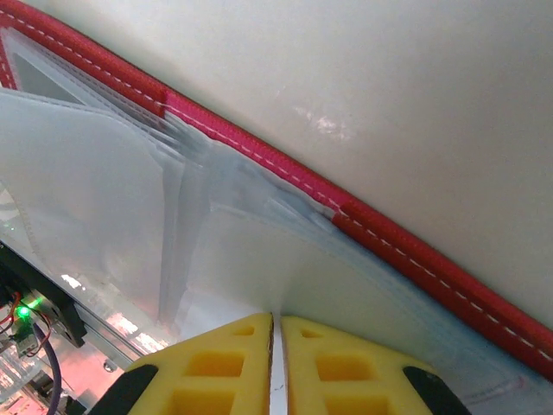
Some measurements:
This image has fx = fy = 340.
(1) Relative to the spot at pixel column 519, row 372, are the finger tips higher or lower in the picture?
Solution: In the picture, the finger tips appear higher than the spot at pixel column 519, row 372.
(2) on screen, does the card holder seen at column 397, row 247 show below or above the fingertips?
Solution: The card holder seen at column 397, row 247 appears above the fingertips in the picture.
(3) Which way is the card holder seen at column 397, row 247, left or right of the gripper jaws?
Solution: I'd say right.
